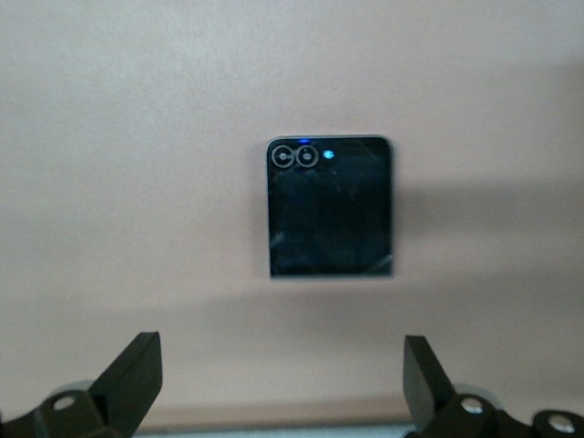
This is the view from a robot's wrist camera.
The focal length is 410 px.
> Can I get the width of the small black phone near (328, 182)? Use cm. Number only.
7.1
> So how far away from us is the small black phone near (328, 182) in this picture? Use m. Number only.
0.231
